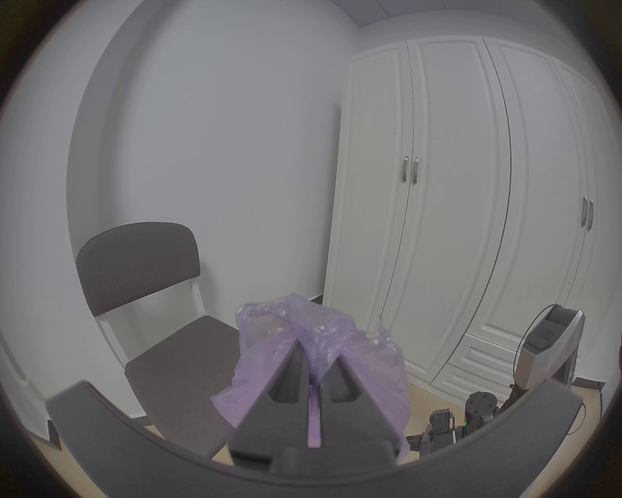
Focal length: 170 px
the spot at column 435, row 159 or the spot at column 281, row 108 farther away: spot at column 281, row 108
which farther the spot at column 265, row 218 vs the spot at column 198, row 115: spot at column 265, row 218
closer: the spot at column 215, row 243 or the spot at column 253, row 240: spot at column 215, row 243
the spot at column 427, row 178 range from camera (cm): 55.7
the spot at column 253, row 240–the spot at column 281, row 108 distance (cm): 75.4
